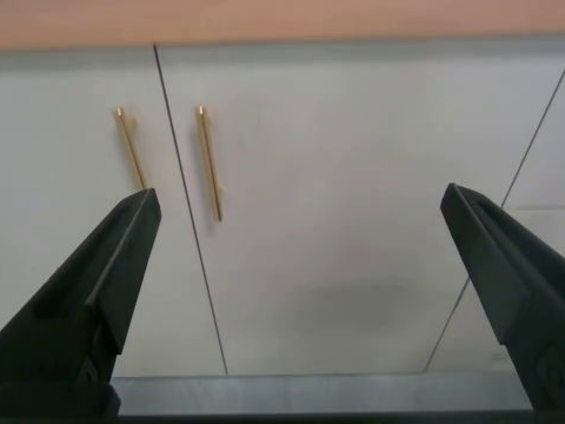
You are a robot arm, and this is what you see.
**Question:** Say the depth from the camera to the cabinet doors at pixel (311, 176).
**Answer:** It's about 45.4 centimetres away.

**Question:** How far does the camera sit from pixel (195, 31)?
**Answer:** Looks like 33.6 centimetres.

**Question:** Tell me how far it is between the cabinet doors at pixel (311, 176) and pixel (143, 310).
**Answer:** It's about 39.3 centimetres.

